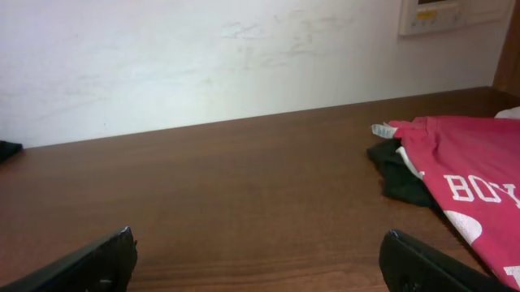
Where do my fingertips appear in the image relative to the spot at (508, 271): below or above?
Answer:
In the image, the fingertips are above the spot at (508, 271).
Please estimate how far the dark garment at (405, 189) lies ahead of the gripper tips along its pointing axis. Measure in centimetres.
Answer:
21.4 centimetres ahead.
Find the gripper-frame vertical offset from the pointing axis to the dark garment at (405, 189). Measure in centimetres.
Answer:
You'd move 12.1 centimetres down.
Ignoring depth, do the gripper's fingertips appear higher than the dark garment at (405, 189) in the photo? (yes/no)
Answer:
No.
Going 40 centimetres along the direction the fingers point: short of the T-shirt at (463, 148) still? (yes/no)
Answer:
no
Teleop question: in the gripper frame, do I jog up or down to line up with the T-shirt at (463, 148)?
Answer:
You'd move down.
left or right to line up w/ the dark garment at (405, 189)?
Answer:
Pretty sure it's right.
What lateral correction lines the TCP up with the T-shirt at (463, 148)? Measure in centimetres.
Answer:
I'd say 29.3 centimetres to the right.
